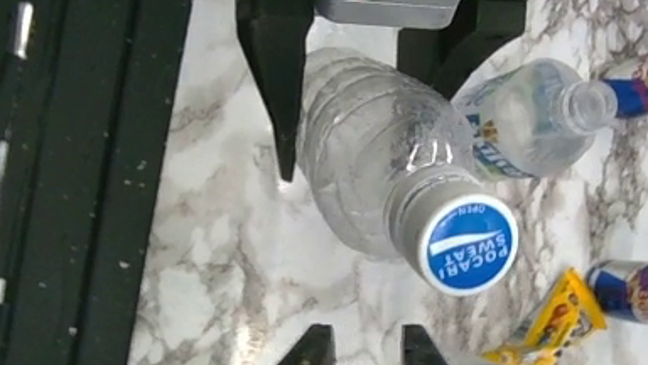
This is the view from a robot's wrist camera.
**Treating the image as a 2D array with row 0 at the bottom, is the yellow candy packet at pixel x=567, y=315 in a higher-numbered row than the white bottle cap at pixel x=451, y=228?**
no

**Rotate this image 180 degrees: would the yellow candy packet at pixel x=567, y=315 then appear lower than the white bottle cap at pixel x=451, y=228?**
no

**If the robot clears objects from left to right in the image, which does it pick first, the yellow candy packet at pixel x=567, y=315 or the white bottle cap at pixel x=451, y=228?**
the white bottle cap

**Starting at the white bottle cap at pixel x=451, y=228 in the picture, which horizontal direction leads toward the yellow candy packet at pixel x=567, y=315, left or right?**
right

